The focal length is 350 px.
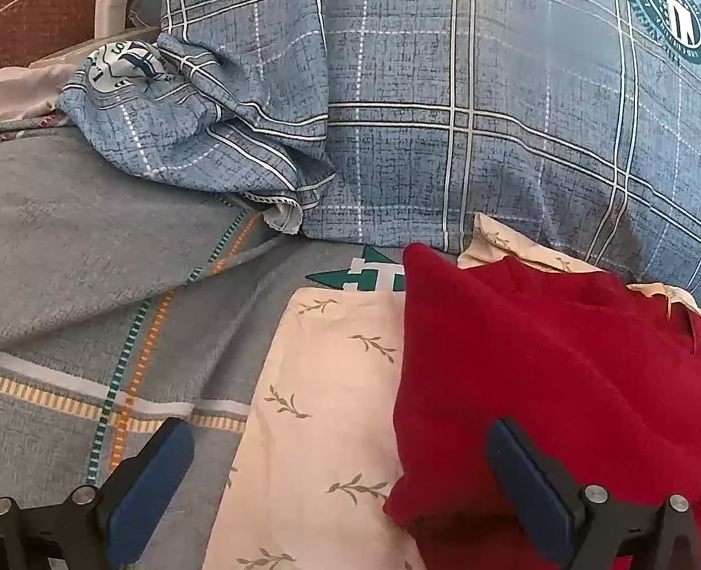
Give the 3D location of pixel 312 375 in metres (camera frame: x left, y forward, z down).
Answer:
(0.019, 0.166, 0.044)

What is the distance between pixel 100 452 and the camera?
0.339ft

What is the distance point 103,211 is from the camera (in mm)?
146

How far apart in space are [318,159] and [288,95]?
0.055 meters

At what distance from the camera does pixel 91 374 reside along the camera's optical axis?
11.3cm

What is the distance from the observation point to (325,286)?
0.771 ft

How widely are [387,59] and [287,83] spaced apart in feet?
0.253

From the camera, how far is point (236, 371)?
173 millimetres

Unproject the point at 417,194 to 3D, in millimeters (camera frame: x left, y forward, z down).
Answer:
(-53, 266, -72)

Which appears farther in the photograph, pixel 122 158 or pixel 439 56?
pixel 439 56

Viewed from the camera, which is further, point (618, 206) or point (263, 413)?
point (618, 206)

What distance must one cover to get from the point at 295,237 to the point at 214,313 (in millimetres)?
108

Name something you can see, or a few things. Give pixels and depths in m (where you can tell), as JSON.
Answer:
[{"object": "red garment", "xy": [571, 384]}, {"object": "cream cloth", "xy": [317, 458], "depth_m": 0.132}]

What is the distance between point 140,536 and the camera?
5.6cm

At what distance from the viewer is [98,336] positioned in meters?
0.122

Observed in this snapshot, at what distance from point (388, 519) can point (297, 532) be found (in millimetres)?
35

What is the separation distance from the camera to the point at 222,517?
112 millimetres

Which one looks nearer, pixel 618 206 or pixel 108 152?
pixel 108 152
